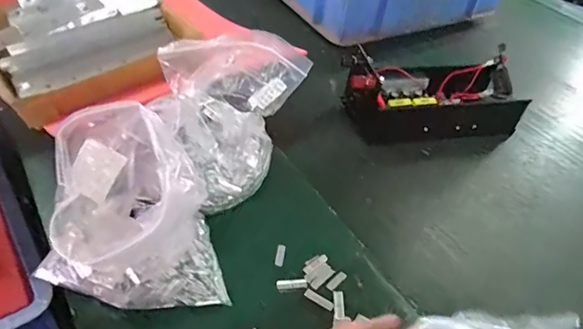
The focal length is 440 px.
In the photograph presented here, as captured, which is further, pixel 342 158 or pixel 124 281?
pixel 342 158

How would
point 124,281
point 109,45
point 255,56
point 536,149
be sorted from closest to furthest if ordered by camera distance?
1. point 124,281
2. point 255,56
3. point 109,45
4. point 536,149

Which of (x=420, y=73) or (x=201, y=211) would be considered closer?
(x=201, y=211)

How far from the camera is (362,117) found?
1.990ft

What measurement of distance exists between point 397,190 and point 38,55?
500 mm

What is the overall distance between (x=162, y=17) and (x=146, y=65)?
0.385 ft

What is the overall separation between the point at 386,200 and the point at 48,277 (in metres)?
0.431

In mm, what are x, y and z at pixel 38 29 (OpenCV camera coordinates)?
(-335, -178, 581)

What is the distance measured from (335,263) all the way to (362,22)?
0.432m

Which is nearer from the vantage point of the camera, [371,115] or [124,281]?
[124,281]

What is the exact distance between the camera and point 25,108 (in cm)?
45.9

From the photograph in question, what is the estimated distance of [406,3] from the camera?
738 millimetres

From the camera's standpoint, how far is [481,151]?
64.7 centimetres

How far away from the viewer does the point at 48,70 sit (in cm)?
53.3

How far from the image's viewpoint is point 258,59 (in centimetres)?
45.0

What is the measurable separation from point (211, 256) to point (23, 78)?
1.055 ft

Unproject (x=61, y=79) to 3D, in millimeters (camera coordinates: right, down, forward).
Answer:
(-270, -100, 516)

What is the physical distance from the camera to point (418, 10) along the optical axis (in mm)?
759

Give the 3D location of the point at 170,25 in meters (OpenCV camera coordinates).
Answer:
(-0.167, -0.191, 0.608)

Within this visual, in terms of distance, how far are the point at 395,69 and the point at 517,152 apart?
28.11 inches

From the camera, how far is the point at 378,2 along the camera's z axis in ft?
2.354

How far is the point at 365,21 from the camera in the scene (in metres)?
0.726

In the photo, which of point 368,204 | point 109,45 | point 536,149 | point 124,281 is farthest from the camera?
point 536,149
